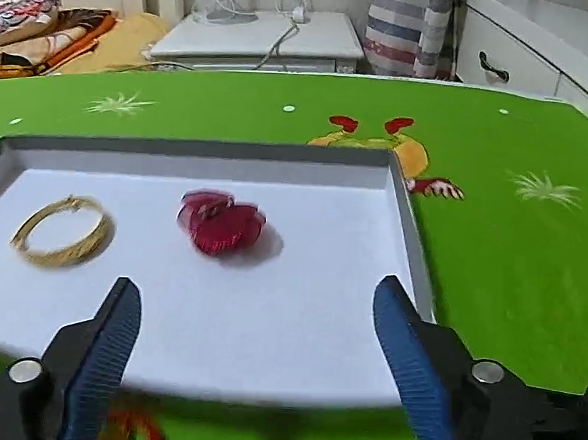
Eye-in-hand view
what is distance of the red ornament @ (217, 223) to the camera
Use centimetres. 22.8
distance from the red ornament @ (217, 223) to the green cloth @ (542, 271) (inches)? 7.6
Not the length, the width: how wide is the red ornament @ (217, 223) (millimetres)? 46
